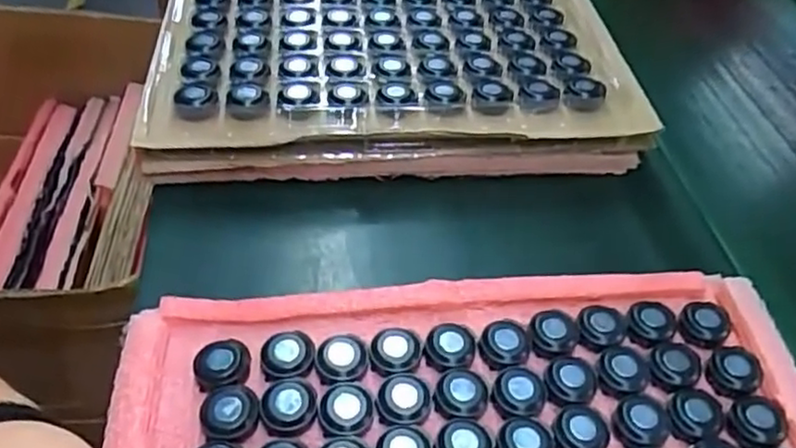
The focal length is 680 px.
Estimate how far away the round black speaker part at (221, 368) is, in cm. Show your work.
Opposite edges: (193, 365), (250, 365)
Real size ≈ 3.1 cm
Apparent size = 250 - 193 = 57 px
Distance = focal length × real size / apparent size = 680 × 3.1 / 57 = 37.0 cm
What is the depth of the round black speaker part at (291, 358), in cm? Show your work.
Opposite edges: (260, 355), (313, 355)
Real size ≈ 3.0 cm
Apparent size = 313 - 260 = 53 px
Distance = focal length × real size / apparent size = 680 × 3.0 / 53 = 38.5 cm
